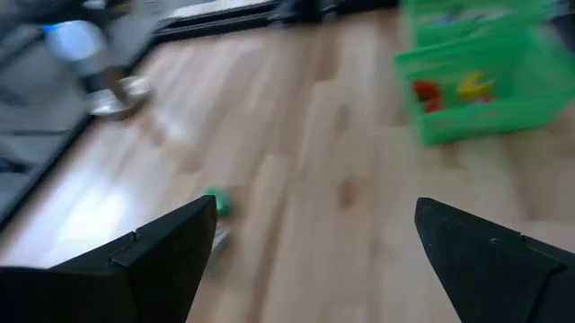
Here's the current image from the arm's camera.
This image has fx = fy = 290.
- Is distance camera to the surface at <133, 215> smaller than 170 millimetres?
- No
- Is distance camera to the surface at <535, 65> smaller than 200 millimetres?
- No
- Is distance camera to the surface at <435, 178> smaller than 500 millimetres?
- Yes
